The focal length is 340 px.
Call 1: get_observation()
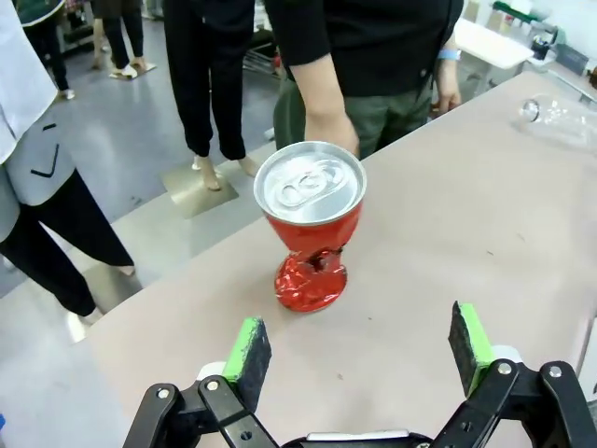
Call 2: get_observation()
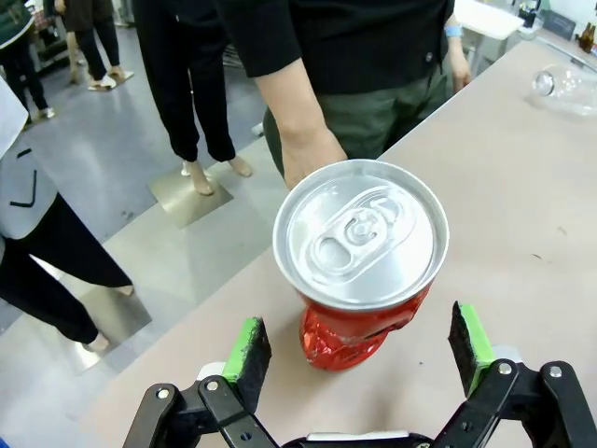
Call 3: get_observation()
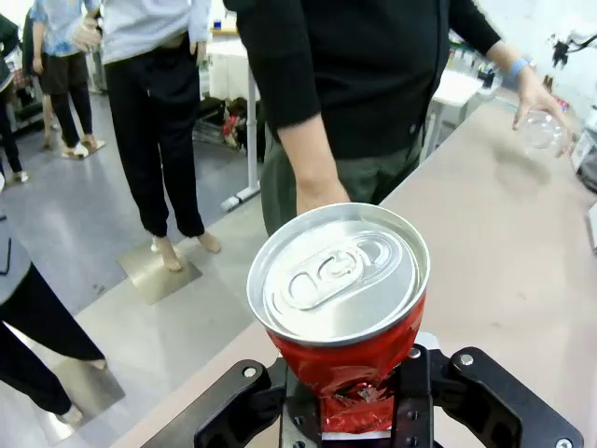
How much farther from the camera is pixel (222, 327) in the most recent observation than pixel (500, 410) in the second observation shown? 118.4 cm
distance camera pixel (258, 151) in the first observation 175.7 cm
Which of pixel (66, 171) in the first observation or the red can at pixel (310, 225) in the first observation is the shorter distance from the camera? the red can at pixel (310, 225) in the first observation
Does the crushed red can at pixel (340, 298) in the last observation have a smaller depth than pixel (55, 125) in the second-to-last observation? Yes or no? yes
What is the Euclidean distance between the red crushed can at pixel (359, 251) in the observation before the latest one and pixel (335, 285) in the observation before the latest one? 1.2 cm
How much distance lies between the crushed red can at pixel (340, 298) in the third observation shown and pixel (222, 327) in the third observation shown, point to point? 125.9 cm
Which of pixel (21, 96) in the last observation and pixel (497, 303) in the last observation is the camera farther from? pixel (21, 96) in the last observation
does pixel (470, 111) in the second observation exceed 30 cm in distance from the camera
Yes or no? yes
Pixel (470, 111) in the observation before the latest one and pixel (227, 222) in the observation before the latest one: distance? 114.3 cm
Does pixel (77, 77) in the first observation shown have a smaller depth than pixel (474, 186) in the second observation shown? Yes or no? no
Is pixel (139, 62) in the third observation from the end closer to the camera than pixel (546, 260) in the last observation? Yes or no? no
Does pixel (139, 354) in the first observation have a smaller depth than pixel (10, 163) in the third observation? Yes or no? yes
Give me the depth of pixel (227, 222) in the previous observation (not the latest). 139.0 cm
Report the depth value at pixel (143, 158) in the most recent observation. 110.2 cm
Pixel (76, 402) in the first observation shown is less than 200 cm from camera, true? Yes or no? yes
